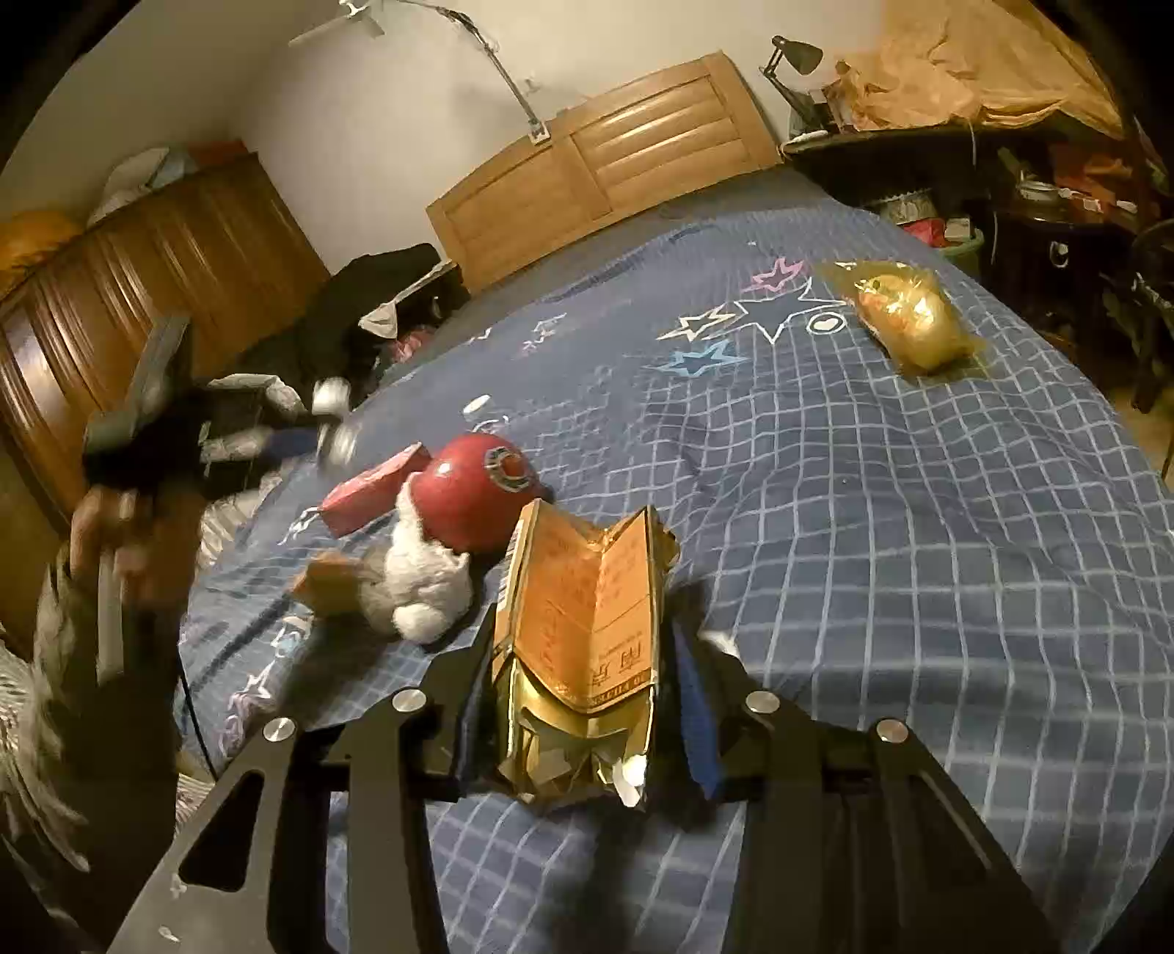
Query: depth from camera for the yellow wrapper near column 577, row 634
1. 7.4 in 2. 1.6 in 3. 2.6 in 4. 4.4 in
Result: 4
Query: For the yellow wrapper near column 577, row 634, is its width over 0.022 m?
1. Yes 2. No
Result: 1
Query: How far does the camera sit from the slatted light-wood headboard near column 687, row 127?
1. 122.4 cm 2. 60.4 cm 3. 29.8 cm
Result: 1
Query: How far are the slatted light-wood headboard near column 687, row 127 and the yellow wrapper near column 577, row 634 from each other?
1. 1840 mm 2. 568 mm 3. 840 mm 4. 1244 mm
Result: 1
